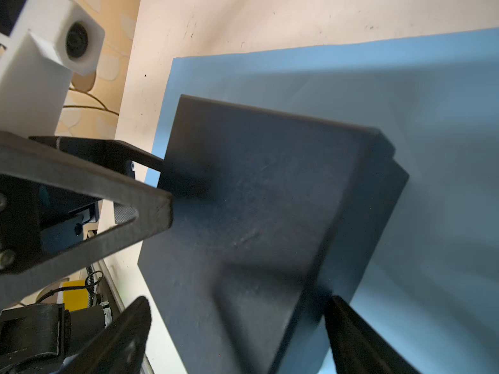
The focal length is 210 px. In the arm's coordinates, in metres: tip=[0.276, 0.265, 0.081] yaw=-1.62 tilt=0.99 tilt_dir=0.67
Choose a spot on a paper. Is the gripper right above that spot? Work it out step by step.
Paper: at (455, 165)
Going straight down, the gripper lands at: (236, 307)
Gap right in the image ≈ 0.078 m
Gap up in the image ≈ 0.060 m
Image right, in the arm's axes = (cos(yaw), sin(yaw)) = (cos(-1.62), sin(-1.62)) = (-0.049, -0.999)
Image up, in the arm's axes = (-sin(yaw), cos(yaw)) = (0.999, -0.049)
Move = gap right × image right + gap up × image up = 0.078 × (-0.049, -0.999) + 0.060 × (0.999, -0.049) = (0.056, -0.081) m
Target = tip + move = (0.276, 0.265) + (0.056, -0.081) = (0.332, 0.184) m
Length of the move = √(0.056² + (-0.081)²) = 0.098 m
Lined up (within 0.02 m)? 0.098 ≥ 0.02, so no
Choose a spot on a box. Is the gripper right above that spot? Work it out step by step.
Box: at (256, 199)
Going straight down, the gripper lands at: (236, 307)
Gap right in the image ≈ 0.016 m
Gap up in the image ≈ 0.044 m
Image right, in the arm's axes = (cos(yaw), sin(yaw)) = (cos(-1.62), sin(-1.62)) = (-0.049, -0.999)
Image up, in the arm's axes = (-sin(yaw), cos(yaw)) = (0.999, -0.049)
Move = gap right × image right + gap up × image up = 0.016 × (-0.049, -0.999) + 0.044 × (0.999, -0.049) = (0.043, -0.018) m
Target = tip + move = (0.276, 0.265) + (0.043, -0.018) = (0.319, 0.247) m
Length of the move = √(0.043² + (-0.018)²) = 0.047 m
Lined up (within 0.02 m)? 0.047 ≥ 0.02, so no
